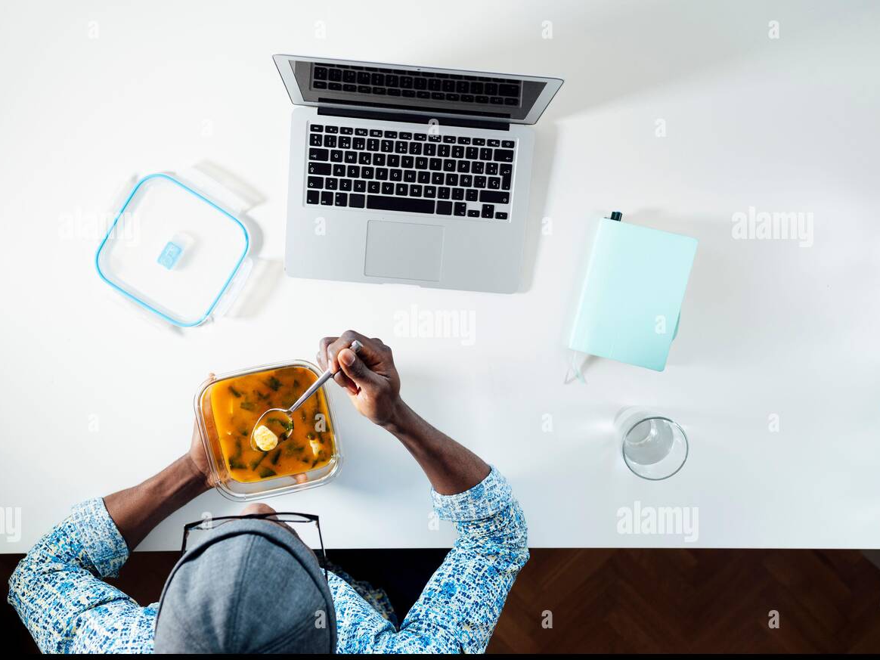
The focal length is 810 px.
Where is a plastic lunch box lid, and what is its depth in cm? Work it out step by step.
Location: (172, 249)
Endpoints: (121, 209), (224, 292)
Apparent size = √((224 - 121)² + (292 - 209)²) = 132 px
Physical size ≈ 17.6 cm
Distance = focal length × physical size / apparent size = 810 × 17.6 / 132 = 108.0 cm
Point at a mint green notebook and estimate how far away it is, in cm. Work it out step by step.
Location: (633, 295)
Endpoints: (615, 360), (651, 228)
Apparent size = √((651 - 615)² + (360 - 228)²) = 137 px
Physical size ≈ 17.9 cm
Distance = focal length × physical size / apparent size = 810 × 17.9 / 137 = 105.8 cm
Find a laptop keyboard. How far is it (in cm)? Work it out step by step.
Location: (409, 172)
Endpoints: (309, 164), (512, 180)
Apparent size = √((512 - 309)² + (180 - 164)²) = 204 px
Physical size ≈ 26.7 cm
Distance = focal length × physical size / apparent size = 810 × 26.7 / 204 = 106.0 cm
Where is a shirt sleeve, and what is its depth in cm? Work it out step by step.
Location: (453, 582)
Endpoints: (381, 652), (520, 509)
Apparent size = √((520 - 381)² + (652 - 509)²) = 199 px
Physical size ≈ 26.1 cm
Distance = focal length × physical size / apparent size = 810 × 26.1 / 199 = 106.2 cm
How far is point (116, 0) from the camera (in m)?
1.058
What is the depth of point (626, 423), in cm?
110.6
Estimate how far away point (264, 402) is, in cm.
106.4
